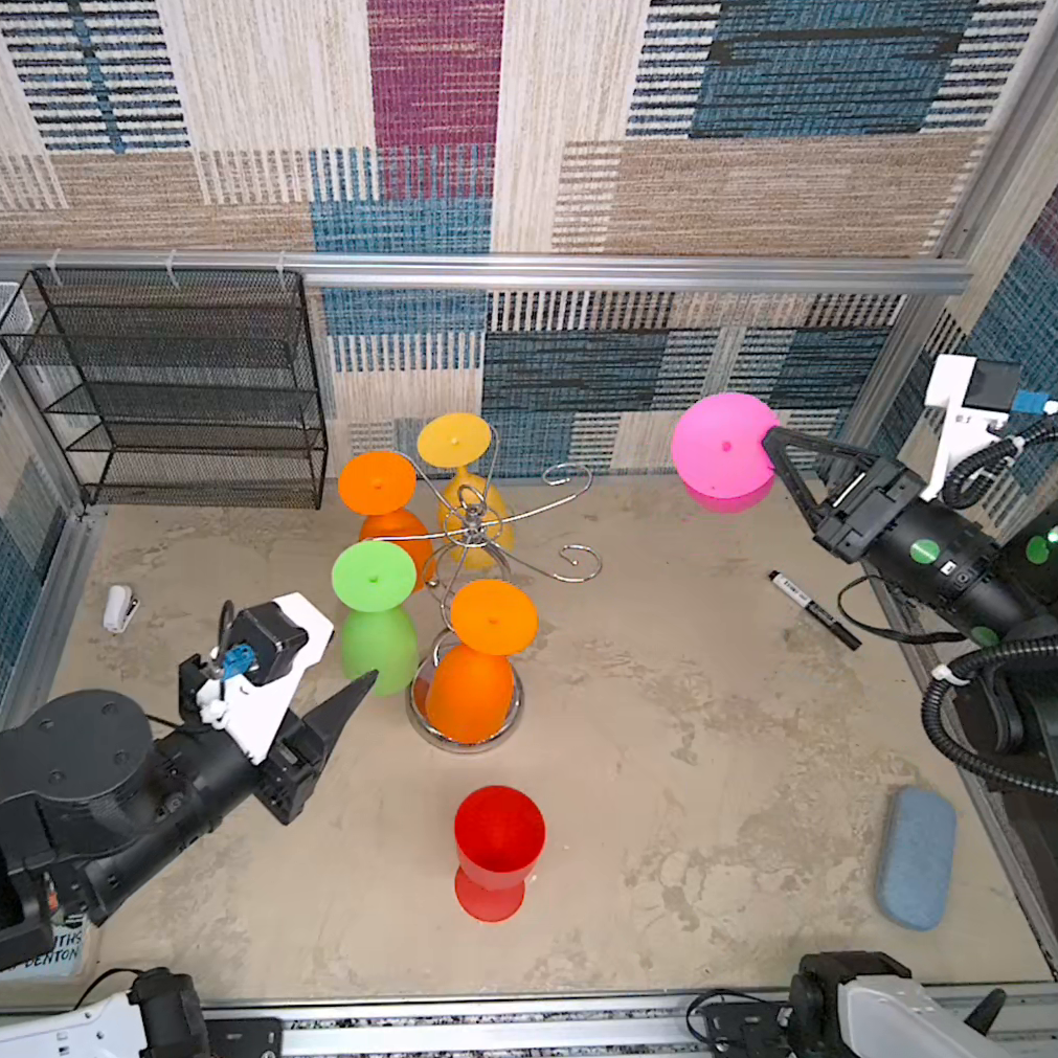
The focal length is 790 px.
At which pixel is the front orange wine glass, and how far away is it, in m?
(470, 696), 0.730 m
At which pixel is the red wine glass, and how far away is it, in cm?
(500, 831), 76.0 cm
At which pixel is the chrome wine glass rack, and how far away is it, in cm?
(496, 742), 96.0 cm
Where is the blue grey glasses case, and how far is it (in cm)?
(917, 851), 84.4 cm
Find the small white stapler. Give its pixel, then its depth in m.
(120, 599), 1.056 m
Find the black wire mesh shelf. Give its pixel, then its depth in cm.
(163, 387), 112.6 cm
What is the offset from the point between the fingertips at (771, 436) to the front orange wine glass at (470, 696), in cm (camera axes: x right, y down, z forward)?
-20.6, 21.3, 16.5
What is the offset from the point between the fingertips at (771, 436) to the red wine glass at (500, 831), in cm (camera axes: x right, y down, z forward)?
-17.5, 34.7, 19.5
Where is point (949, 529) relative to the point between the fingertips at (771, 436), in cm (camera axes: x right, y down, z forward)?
7.9, 6.8, -7.2
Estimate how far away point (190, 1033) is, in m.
0.66
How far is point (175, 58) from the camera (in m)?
0.80
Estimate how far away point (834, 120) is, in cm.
86.6
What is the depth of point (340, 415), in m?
1.17
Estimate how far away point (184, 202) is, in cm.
91.6
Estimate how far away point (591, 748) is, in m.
0.95
